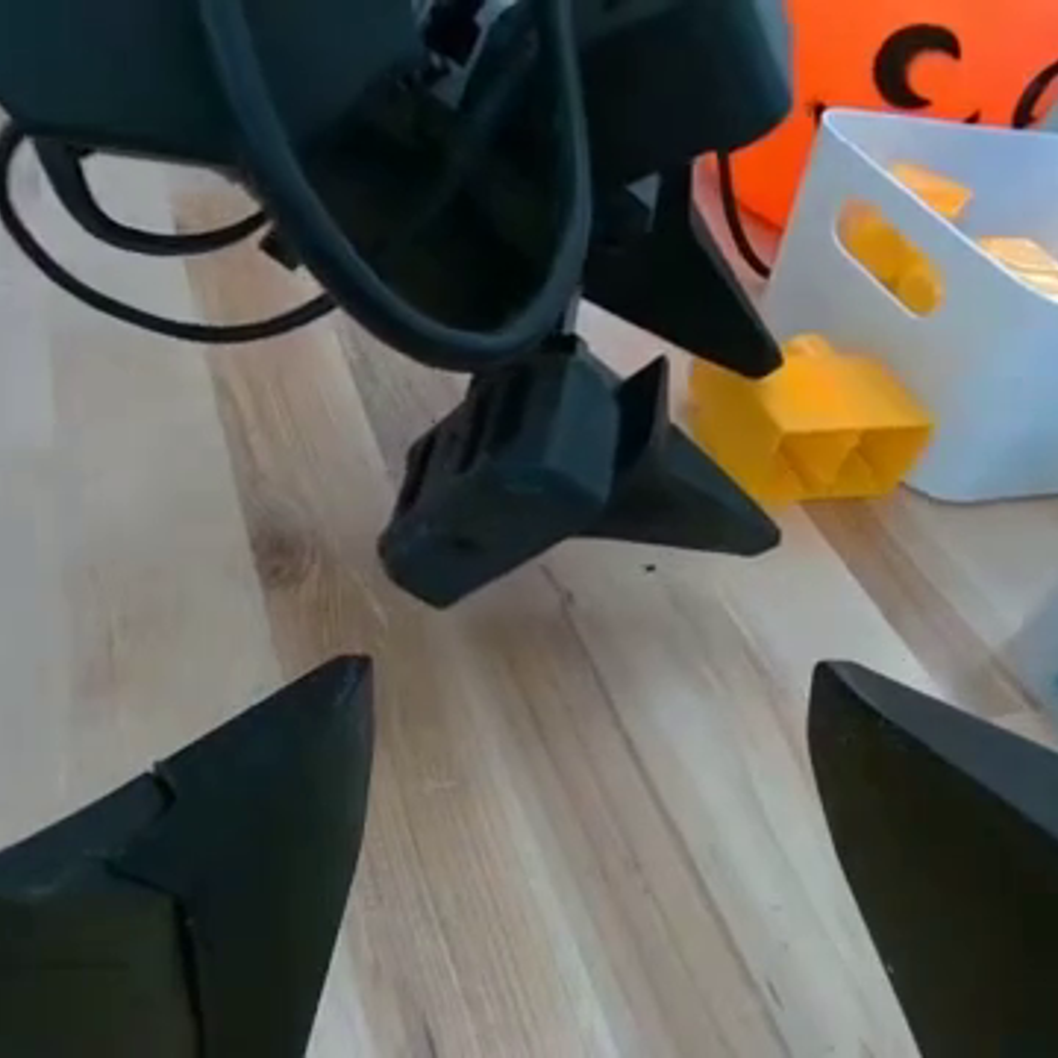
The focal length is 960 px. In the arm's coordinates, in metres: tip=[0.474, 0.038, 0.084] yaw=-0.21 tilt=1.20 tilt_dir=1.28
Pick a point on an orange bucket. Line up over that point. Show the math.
Orange bucket: pixel (947, 72)
Where the gripper would land: (455, 1030)
Offset right in the image ≈ 0.173 m
Offset up in the image ≈ 0.350 m
Image right, in the arm's axes = (cos(yaw), sin(yaw)) = (cos(-0.21), sin(-0.21)) = (0.978, -0.208)
Image up, in the arm's axes = (-sin(yaw), cos(yaw)) = (0.208, 0.978)
Move = offset right * image right + offset up * image up = 0.173 * (0.978, -0.208) + 0.350 * (0.208, 0.978) = (0.242, 0.306) m
Goal = tip + move = (0.474, 0.038) + (0.242, 0.306) = (0.716, 0.344) m
Length of the move = sqrt(0.242^2 + 0.306^2) = 0.390 m
Lined up before the move (within 0.02 m)? 0.390 >= 0.02, so no
